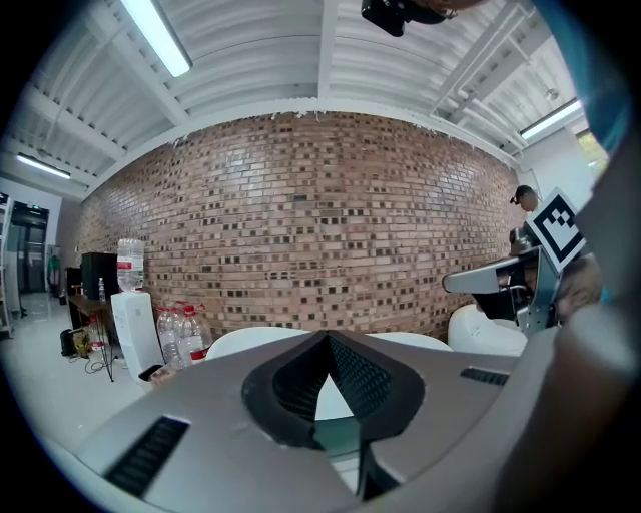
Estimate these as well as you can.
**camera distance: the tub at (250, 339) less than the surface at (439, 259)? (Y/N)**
Y

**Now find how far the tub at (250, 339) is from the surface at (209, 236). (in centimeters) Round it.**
81 cm

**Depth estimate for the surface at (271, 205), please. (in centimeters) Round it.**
106 cm

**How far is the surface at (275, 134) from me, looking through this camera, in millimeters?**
1094 mm

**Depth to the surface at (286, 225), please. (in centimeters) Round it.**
105 cm

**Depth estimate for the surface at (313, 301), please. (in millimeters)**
1034 mm

